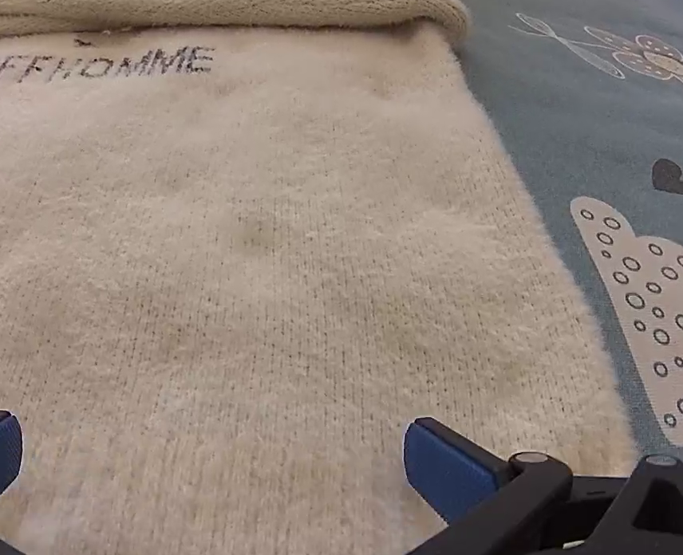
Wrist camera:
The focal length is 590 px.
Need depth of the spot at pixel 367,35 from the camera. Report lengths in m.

0.358 m

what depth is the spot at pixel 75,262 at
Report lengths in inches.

7.7 in

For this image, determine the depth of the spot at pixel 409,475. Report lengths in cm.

14.1 cm

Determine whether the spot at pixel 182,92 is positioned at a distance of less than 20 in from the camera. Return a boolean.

true

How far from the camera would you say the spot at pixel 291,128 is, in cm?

26.7 cm

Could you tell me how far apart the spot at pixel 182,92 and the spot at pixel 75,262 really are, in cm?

12.7 cm

